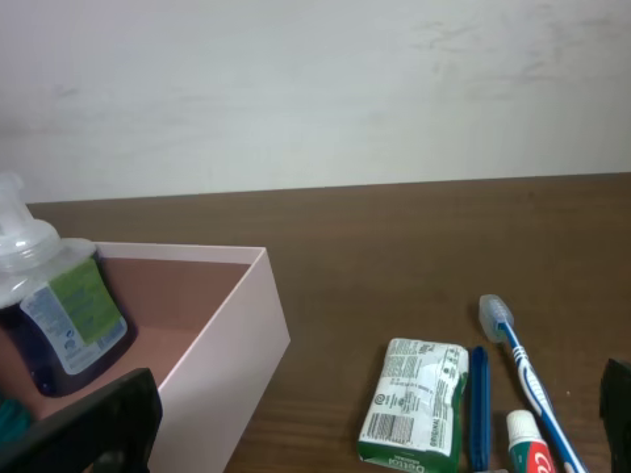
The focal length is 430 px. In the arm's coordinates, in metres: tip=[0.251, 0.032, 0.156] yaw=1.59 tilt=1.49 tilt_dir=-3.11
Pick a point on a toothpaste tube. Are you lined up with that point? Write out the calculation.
Toothpaste tube: pixel (529, 447)
Spot straight below the gripper: below the picture
Gap right in the picture ≈ 0.076 m
Gap up in the picture ≈ 0.079 m
Picture right, in the arm's axes = (cos(yaw), sin(yaw)) = (cos(1.59), sin(1.59)) = (-0.019, 1.000)
Picture up, in the arm's axes = (-sin(yaw), cos(yaw)) = (-1.000, -0.019)
Move = gap right · picture right + gap up · picture up = 0.076 · (-0.019, 1.000) + 0.079 · (-1.000, -0.019) = (-0.080, 0.074) m
New position = tip + move = (0.251, 0.032) + (-0.080, 0.074) = (0.171, 0.106) m
Length of the move = √((-0.080)² + 0.074²) = 0.109 m
Lined up (within 0.02 m)? 0.109 ≥ 0.02, so no
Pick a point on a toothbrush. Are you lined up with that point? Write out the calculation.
Toothbrush: pixel (496, 317)
Spot straight below the gripper: below the picture
Gap right in the picture ≈ 0.086 m
Gap up in the picture ≈ 0.187 m
Picture right, in the arm's axes = (cos(yaw), sin(yaw)) = (cos(1.59), sin(1.59)) = (-0.019, 1.000)
Picture up, in the arm's axes = (-sin(yaw), cos(yaw)) = (-1.000, -0.019)
Move = gap right · picture right + gap up · picture up = 0.086 · (-0.019, 1.000) + 0.187 · (-1.000, -0.019) = (-0.189, 0.082) m
New position = tip + move = (0.251, 0.032) + (-0.189, 0.082) = (0.062, 0.114) m
Length of the move = √((-0.189)² + 0.082²) = 0.206 m
Lined up (within 0.02 m)? 0.206 ≥ 0.02, so no
